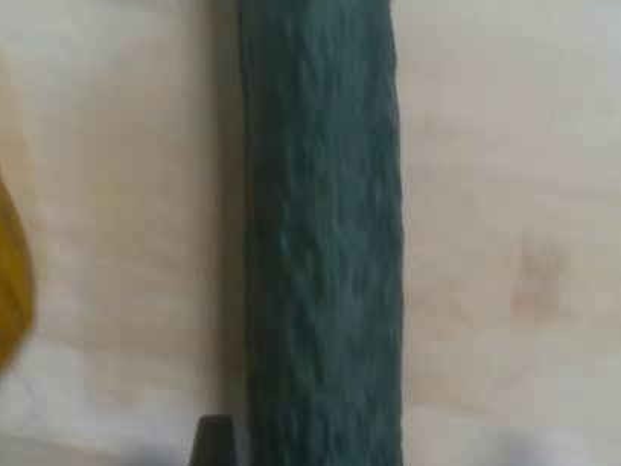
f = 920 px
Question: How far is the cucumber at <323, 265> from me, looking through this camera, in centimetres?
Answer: approx. 19.7 cm

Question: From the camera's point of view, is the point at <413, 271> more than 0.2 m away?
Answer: yep

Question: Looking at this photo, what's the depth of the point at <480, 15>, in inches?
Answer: approx. 10.4 in

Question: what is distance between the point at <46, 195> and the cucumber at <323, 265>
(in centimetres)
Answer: approx. 8.3 cm

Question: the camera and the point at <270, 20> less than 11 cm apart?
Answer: nope

